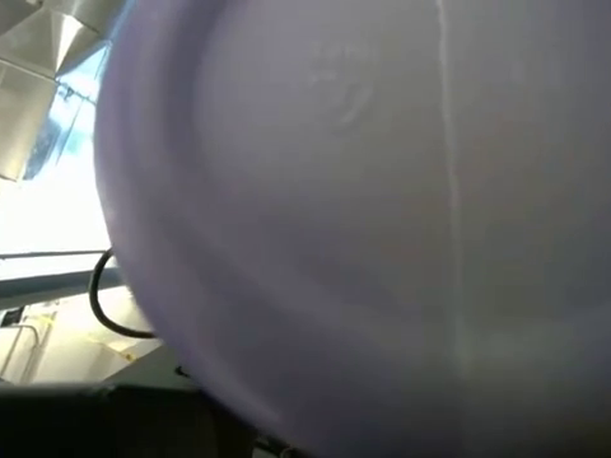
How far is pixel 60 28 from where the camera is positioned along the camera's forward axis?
5.535 ft

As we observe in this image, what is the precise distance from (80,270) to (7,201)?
1.197ft

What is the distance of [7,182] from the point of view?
5.132 ft

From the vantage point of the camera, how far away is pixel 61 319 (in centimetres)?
311.3

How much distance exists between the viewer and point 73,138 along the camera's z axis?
1.825 metres

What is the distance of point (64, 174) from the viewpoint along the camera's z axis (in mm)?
1845

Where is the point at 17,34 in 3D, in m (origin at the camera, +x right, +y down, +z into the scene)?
(-1.136, -0.765, 1.645)

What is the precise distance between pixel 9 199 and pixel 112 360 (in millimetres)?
2649

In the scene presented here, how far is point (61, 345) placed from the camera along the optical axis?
3.130 metres

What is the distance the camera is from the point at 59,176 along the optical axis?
181.0 cm

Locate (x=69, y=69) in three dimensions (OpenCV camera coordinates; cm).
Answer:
(-95.9, -64.9, 169.4)

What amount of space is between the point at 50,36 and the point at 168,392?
2.074m

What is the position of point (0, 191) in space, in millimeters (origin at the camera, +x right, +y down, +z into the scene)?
(-1130, -139, 1555)

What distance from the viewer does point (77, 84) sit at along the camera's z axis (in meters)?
1.762

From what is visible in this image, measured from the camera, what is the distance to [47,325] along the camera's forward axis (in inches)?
113.25
